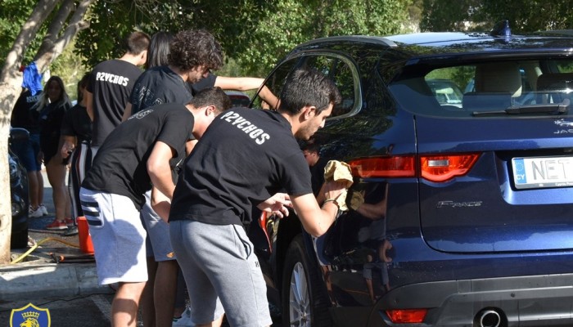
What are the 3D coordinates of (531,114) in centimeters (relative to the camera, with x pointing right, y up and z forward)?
(107, 21, 389)

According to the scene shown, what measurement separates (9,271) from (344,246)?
360cm

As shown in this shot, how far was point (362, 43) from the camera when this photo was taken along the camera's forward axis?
15.6 feet

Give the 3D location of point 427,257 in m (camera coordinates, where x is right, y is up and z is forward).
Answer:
(0.59, -0.39, 3.72)

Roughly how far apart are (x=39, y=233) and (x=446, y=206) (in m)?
6.64

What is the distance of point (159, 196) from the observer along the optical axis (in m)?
4.46

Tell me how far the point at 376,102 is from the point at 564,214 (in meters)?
1.00

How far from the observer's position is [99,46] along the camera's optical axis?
35.4ft

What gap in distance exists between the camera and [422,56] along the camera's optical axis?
13.6 feet

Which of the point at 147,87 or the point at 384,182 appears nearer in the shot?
the point at 384,182

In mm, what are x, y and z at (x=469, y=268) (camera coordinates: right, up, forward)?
(757, -436, 3697)

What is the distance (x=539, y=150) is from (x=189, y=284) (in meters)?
1.60

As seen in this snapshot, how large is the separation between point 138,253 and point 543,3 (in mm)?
10616

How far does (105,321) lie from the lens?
599 cm

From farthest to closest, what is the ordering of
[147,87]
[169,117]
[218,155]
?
[147,87]
[169,117]
[218,155]

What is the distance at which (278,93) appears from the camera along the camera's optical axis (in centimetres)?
566

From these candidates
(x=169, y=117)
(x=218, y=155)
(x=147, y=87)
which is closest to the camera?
(x=218, y=155)

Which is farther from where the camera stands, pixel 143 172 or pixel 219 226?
pixel 143 172

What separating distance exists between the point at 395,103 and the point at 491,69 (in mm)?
563

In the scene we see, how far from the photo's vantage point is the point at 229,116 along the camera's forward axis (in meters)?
3.68

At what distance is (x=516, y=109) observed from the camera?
390cm

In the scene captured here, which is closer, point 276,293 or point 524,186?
point 524,186

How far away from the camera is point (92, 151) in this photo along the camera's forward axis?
738cm
